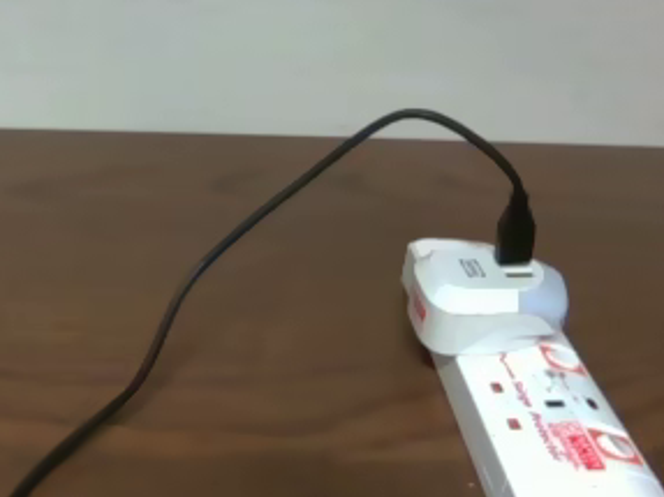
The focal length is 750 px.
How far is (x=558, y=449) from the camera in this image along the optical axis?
0.310 m

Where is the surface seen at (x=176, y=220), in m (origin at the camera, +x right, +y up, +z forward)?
(-0.104, 0.018, 0.493)

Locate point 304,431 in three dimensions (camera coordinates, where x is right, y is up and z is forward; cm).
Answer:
(-1.3, -8.3, 34.1)

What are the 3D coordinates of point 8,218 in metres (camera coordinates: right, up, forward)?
(-0.212, 0.020, 0.474)

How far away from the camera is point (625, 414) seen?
372mm

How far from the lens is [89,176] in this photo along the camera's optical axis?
0.534 metres

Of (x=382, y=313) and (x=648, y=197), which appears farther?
(x=648, y=197)

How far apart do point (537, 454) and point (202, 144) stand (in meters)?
0.384

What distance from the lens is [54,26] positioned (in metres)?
0.559

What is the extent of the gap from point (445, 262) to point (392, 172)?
0.235 m

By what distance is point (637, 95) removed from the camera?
25.67 inches

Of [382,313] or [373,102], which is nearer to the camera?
[382,313]

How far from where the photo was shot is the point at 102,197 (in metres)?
0.508

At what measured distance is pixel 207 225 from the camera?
0.491m

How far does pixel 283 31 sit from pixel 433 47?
0.397ft

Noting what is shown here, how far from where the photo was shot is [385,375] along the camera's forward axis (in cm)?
37.9

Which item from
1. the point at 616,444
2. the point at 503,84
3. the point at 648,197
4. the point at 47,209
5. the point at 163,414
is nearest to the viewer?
the point at 616,444

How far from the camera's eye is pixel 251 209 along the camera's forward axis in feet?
1.690

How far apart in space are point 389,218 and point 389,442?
0.702 ft

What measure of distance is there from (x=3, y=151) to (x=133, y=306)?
234 millimetres

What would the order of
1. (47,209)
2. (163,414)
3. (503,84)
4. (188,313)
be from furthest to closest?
(503,84) → (47,209) → (188,313) → (163,414)

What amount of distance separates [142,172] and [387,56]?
0.216 meters

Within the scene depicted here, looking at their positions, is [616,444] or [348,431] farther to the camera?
[348,431]
